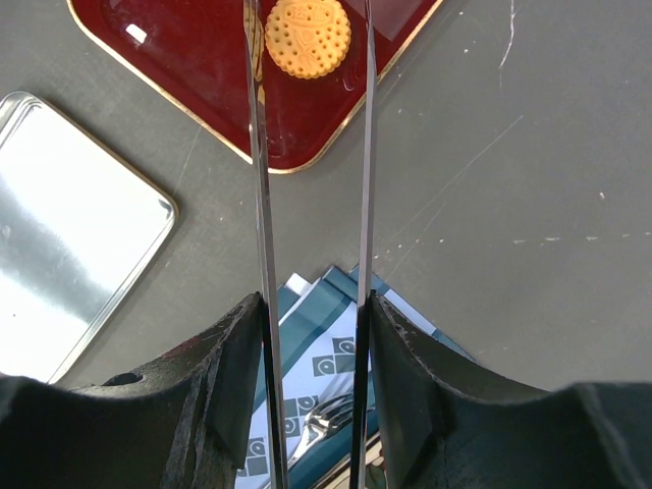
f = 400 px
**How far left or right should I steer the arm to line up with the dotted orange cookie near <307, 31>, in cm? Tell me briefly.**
For the dotted orange cookie near <307, 31>: 0.6 centimetres left.

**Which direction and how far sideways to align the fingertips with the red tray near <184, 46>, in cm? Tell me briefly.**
7.9 centimetres left or so.

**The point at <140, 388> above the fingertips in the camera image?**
No.

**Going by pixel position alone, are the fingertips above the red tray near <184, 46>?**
No.

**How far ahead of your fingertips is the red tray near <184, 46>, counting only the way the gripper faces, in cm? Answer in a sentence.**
It's 16.1 centimetres.

